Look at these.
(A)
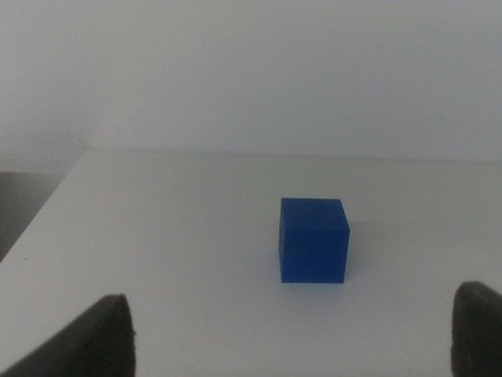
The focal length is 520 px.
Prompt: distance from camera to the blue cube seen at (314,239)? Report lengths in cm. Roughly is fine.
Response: 39 centimetres

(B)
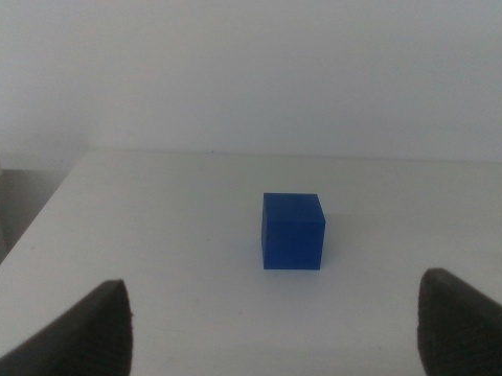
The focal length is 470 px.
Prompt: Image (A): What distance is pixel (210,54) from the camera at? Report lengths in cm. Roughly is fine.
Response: 58 centimetres

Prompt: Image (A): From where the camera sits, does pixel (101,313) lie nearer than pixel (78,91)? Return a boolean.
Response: true

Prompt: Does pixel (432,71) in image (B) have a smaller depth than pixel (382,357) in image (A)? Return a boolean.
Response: false

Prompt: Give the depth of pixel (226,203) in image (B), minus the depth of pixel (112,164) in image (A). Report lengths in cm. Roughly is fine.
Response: -9 centimetres

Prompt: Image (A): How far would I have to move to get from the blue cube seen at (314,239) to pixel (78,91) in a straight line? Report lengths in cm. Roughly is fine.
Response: 35 centimetres

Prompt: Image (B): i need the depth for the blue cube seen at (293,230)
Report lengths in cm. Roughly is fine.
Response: 39 centimetres

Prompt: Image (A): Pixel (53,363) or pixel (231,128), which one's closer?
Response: pixel (53,363)

